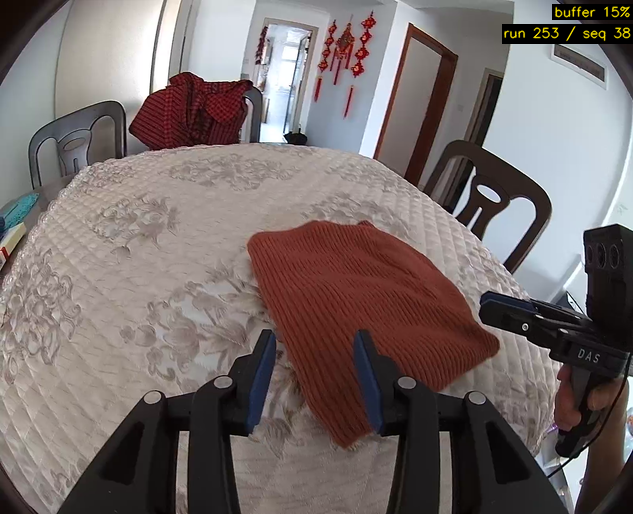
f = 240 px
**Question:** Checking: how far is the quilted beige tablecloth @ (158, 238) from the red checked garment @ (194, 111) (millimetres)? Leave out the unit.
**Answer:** 640

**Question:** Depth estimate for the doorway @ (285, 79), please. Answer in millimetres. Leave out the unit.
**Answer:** 3039

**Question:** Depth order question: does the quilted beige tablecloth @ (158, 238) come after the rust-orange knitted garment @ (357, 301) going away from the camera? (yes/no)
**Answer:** Yes

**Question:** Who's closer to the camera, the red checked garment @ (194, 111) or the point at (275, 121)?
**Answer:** red checked garment @ (194, 111)

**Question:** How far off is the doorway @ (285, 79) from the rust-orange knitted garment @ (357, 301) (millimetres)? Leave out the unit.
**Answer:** 4279

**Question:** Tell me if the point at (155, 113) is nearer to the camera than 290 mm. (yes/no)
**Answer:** No

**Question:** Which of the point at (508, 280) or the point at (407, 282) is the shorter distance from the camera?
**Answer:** point at (407, 282)

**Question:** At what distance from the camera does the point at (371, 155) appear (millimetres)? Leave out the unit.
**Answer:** 2303

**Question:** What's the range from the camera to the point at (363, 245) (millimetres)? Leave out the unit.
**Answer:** 240

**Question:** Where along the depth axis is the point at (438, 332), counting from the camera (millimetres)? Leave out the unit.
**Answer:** 161

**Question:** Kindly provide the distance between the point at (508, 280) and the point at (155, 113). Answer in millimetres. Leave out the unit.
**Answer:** 1052

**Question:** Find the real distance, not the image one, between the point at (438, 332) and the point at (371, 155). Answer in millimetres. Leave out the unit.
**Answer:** 2545

